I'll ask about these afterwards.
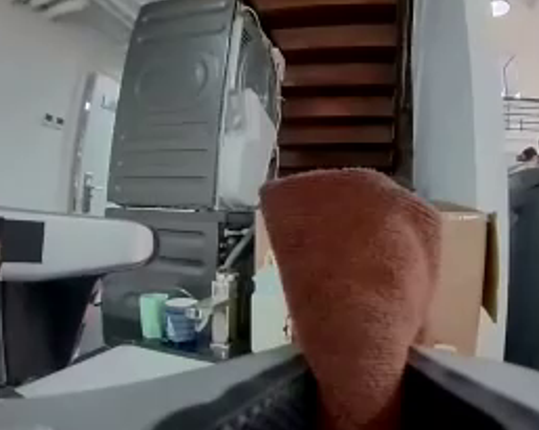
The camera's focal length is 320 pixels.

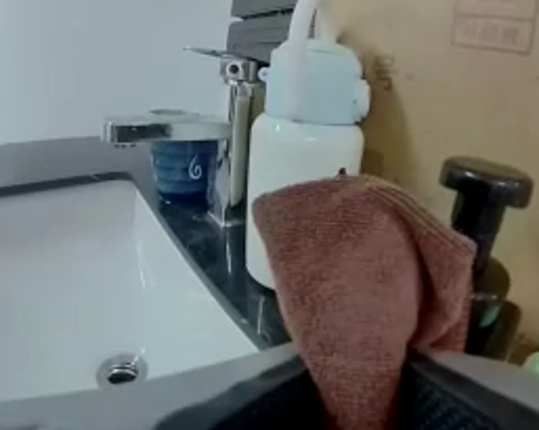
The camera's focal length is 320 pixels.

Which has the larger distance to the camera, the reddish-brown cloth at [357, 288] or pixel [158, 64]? pixel [158, 64]
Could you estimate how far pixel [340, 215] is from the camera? around 0.095 metres
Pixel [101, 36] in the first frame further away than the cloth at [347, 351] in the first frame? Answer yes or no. yes
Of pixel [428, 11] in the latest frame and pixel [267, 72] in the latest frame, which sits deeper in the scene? pixel [267, 72] in the latest frame
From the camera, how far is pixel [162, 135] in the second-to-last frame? around 1.143 metres
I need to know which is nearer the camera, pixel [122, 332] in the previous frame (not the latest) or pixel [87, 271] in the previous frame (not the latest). pixel [87, 271] in the previous frame (not the latest)
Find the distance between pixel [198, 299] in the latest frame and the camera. around 0.281 metres
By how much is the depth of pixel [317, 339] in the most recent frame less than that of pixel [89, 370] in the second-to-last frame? 0.507 metres
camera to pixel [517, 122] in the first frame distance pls around 2.515 metres
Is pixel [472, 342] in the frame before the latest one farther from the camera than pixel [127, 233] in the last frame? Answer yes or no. yes
